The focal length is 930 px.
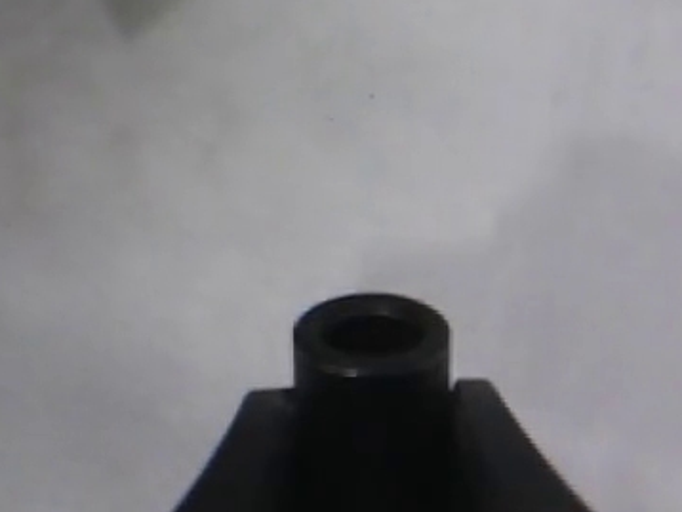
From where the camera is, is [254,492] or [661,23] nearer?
[254,492]

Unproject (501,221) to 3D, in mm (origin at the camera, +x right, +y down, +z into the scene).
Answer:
(37, -8, 217)

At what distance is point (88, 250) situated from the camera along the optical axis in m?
0.22

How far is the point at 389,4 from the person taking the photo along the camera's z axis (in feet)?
0.71

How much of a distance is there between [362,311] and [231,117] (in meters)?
0.11

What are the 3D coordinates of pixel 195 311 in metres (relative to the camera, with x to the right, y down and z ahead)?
(-0.034, 0.013, 0.221)

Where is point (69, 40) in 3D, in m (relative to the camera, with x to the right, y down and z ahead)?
(-0.064, -0.051, 0.221)

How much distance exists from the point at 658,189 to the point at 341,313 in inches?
4.91

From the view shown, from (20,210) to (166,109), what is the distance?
0.04 meters

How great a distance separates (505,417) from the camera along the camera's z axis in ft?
0.35

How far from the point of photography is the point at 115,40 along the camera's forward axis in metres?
0.22

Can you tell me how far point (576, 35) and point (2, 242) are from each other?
14.3cm

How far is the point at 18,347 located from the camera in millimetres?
223

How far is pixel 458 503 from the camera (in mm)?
98

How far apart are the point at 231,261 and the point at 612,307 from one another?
0.290 feet

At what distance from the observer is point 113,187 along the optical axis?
22.1 cm

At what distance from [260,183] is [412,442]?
124 mm

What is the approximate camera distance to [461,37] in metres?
0.22

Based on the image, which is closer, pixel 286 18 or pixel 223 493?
pixel 223 493

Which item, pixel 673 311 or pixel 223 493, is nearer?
pixel 223 493

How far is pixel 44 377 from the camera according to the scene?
223 mm
